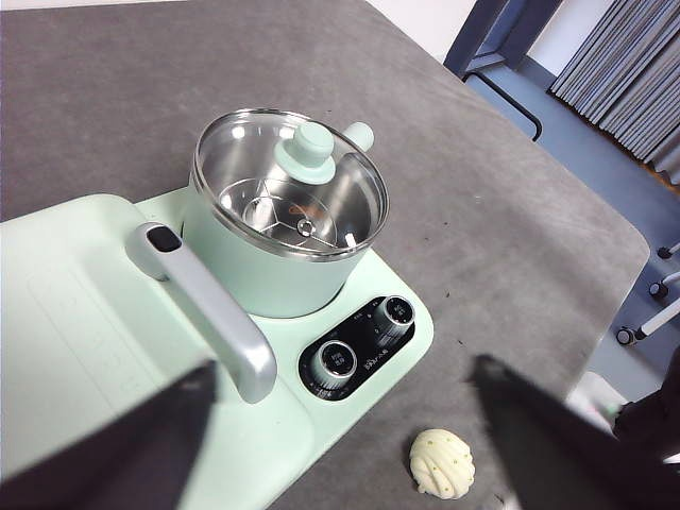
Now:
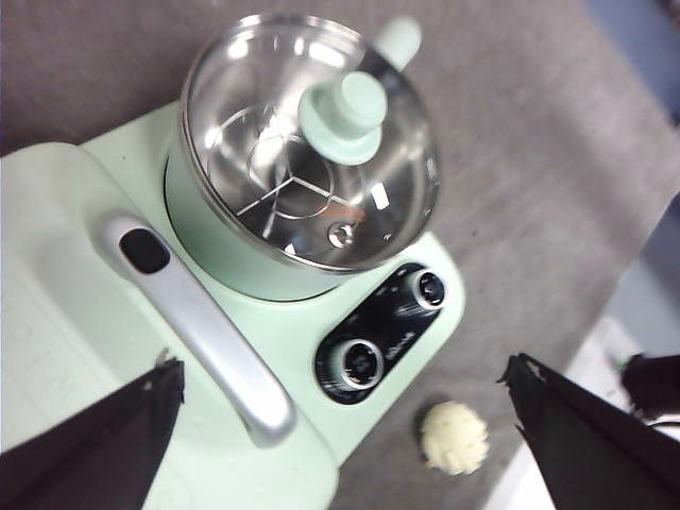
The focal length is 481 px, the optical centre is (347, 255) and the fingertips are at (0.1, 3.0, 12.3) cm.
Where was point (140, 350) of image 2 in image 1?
[158, 324]
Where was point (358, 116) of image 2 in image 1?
[314, 145]
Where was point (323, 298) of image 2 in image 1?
[309, 316]
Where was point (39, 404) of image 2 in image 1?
[75, 350]
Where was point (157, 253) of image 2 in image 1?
[173, 240]
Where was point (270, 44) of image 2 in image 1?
[256, 131]
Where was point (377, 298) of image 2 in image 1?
[355, 320]
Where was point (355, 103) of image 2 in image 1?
[310, 136]
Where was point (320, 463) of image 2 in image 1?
[300, 422]
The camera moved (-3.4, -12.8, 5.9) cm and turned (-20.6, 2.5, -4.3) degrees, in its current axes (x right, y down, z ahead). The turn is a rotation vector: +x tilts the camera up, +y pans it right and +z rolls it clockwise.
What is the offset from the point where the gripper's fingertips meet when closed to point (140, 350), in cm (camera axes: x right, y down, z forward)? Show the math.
Same point in image 1: (158, 324)
Lens distortion: small
Corrected for the turn = (158, 324) rotated by (20.6, -2.5, 4.3) degrees = (131, 133)
Disparity in y = 133 - 350 = -217 px
Pixels from centre = 133 - 255 = -122 px
Depth = (focal length * move down - pixels from centre * move ahead) / disparity = (481 * (-12.8) - (-122) * 5.9) / (-217) = (-6156.8 - (-719.8)) / (-217) = -5437 / (-217) = 25.1 cm
Right of the camera = (x - centre x) * depth / focal length = (140 - 347) * 25.1 / 481 = -10.8 cm
Down from the camera = (y - centre y) * depth / focal length = (350 - 255) * 25.1 / 481 = 5.0 cm
Offset = (right, down, depth) - fingertips = (-10.8, 5.0, 25.1) - (0.1, 3.0, 12.3) = (-10.9, 2.0, 12.8) cm
Would closing now pinch that exact spot? no
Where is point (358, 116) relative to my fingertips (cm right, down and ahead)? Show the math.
Same point in image 1: (314, 145)
Lens distortion: small
Corrected for the turn = (314, 145) rotated by (20.6, -2.5, 4.3) degrees = (302, -68)
Disparity in y = -68 - 116 = -184 px
Pixels from centre = -68 - 255 = -323 px
Depth = (focal length * move down - pixels from centre * move ahead) / disparity = (481 * (-12.8) - (-323) * 5.9) / (-184) = (-6156.8 - (-1905.7)) / (-184) = -4251.1 / (-184) = 23.1 cm
Right of the camera = (x - centre x) * depth / focal length = (358 - 347) * 23.1 / 481 = 0.5 cm
Down from the camera = (y - centre y) * depth / focal length = (116 - 255) * 23.1 / 481 = -6.7 cm
Offset = (right, down, depth) - fingertips = (0.5, -6.7, 23.1) - (0.1, 3.0, 12.3) = (0.4, -9.7, 10.8) cm
Would closing now pinch that exact spot? no
